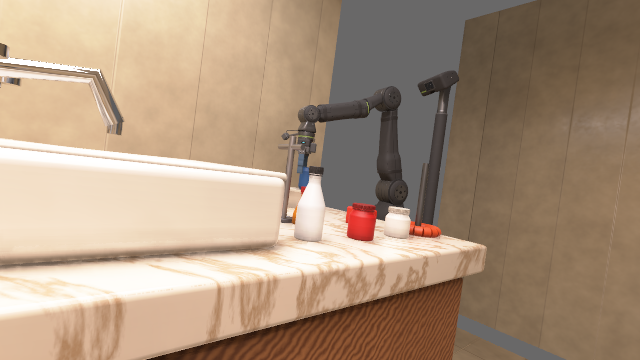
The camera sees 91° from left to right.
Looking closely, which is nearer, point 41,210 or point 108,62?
point 41,210

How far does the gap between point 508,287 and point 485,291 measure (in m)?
0.186

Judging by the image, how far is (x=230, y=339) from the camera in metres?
0.451

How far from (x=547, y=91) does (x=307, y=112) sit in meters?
2.184

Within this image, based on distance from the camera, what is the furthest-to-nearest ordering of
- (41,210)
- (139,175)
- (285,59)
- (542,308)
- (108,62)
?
(542,308), (285,59), (108,62), (139,175), (41,210)

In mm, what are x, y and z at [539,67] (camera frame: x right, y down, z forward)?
(1710, -876, 2464)

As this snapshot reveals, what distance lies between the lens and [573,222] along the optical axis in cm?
222.7

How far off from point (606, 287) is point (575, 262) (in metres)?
0.208

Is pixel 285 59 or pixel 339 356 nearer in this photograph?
pixel 339 356

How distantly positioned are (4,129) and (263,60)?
0.982 meters

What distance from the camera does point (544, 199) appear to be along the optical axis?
2.367 meters

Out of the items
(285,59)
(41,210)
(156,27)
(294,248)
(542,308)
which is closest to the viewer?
(41,210)

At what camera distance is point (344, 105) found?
1301 millimetres

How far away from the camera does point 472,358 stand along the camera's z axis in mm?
2045

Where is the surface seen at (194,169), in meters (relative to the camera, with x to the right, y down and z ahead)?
(-0.186, -0.016, 0.469)

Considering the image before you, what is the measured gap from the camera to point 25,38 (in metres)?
0.981

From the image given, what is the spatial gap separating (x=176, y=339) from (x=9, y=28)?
3.842 ft

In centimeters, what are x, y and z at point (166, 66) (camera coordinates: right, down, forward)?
(-60.6, -44.8, 124.8)

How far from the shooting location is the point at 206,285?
1.235 ft

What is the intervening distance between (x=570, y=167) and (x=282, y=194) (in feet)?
8.278

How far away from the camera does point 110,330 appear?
31.4cm

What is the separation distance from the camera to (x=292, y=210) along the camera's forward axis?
1.160m

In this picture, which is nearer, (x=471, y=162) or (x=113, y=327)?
(x=113, y=327)
